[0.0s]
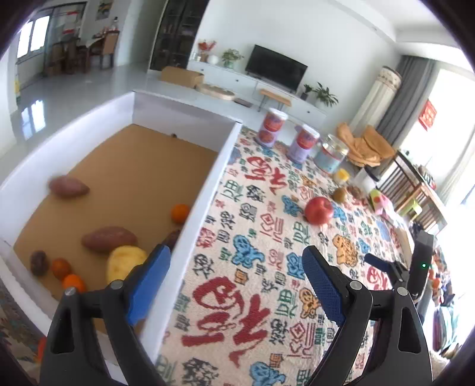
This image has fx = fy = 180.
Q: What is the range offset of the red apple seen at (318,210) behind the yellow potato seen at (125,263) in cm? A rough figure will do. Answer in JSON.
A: {"estimate_cm": 20}
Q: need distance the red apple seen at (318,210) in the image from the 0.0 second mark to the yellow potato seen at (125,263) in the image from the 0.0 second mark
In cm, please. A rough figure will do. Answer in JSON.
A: {"estimate_cm": 36}
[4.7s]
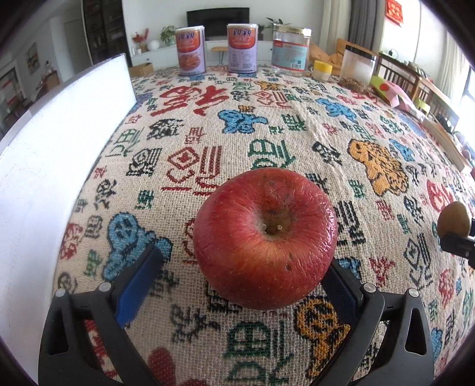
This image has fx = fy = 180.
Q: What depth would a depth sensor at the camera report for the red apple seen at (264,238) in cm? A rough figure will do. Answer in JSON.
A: {"estimate_cm": 7}
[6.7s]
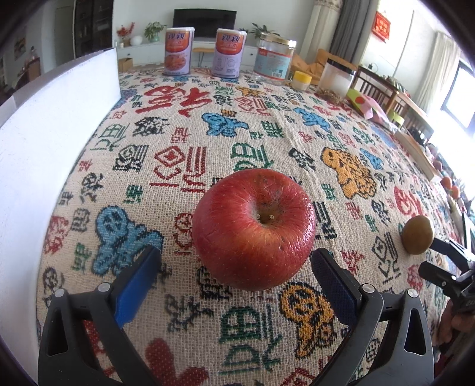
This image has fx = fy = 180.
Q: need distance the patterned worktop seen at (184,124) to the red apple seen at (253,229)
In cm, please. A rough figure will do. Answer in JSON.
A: {"estimate_cm": 18}
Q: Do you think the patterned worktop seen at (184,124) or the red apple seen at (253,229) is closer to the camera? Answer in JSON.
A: {"estimate": "red apple"}
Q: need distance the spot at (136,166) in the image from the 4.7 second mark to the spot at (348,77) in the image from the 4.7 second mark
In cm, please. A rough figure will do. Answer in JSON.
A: {"estimate_cm": 49}
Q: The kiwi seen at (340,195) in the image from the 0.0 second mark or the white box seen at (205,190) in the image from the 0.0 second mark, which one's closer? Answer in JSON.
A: {"estimate": "white box"}
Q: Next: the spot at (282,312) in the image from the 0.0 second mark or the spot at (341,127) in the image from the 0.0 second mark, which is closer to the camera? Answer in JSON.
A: {"estimate": "spot at (282,312) in the image from the 0.0 second mark"}
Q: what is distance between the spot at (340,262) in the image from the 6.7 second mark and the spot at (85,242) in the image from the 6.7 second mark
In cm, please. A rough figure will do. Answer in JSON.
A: {"estimate_cm": 20}
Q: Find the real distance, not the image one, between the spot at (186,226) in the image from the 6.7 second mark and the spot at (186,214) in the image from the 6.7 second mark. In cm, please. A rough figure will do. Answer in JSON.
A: {"estimate_cm": 1}
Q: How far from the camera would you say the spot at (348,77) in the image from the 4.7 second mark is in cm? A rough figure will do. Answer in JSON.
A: {"estimate_cm": 32}
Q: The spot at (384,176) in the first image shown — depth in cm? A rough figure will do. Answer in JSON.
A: {"estimate_cm": 187}
